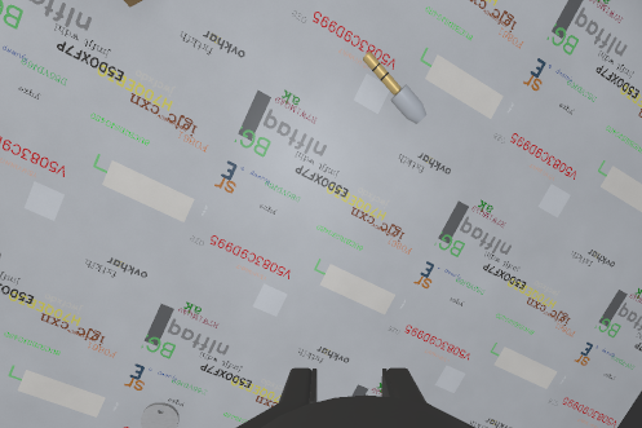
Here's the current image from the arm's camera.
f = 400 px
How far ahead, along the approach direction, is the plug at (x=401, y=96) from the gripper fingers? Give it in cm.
Around 12.6 cm
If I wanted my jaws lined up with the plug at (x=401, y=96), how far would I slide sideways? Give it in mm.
Right 36 mm
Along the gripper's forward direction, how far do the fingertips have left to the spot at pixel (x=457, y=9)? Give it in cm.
Around 14.4 cm
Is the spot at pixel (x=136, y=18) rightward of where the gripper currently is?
No
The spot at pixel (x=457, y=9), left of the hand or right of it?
Right
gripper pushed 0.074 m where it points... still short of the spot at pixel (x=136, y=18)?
Yes
